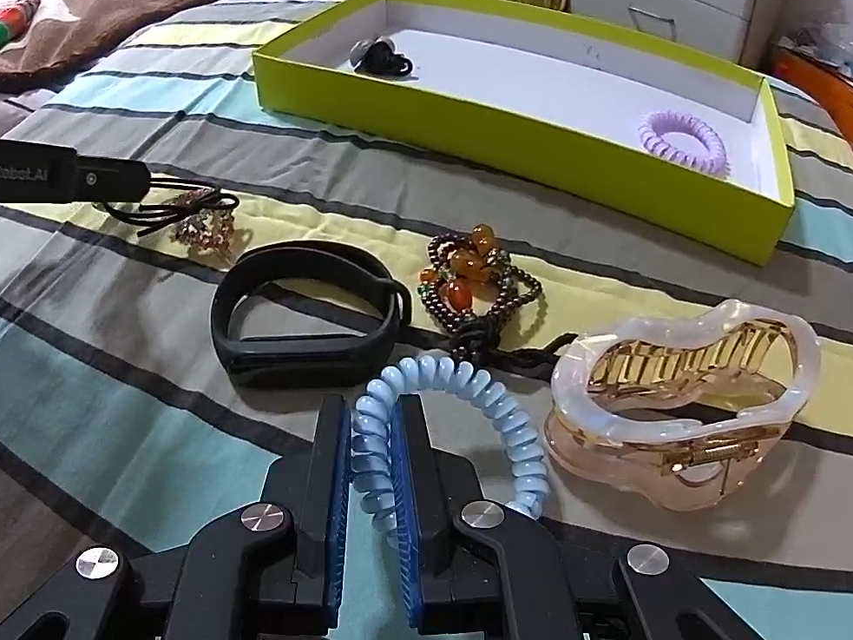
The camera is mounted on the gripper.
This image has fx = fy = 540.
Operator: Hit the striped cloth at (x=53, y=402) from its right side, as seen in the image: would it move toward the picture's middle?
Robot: no
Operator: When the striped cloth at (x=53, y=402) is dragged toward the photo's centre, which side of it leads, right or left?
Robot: right
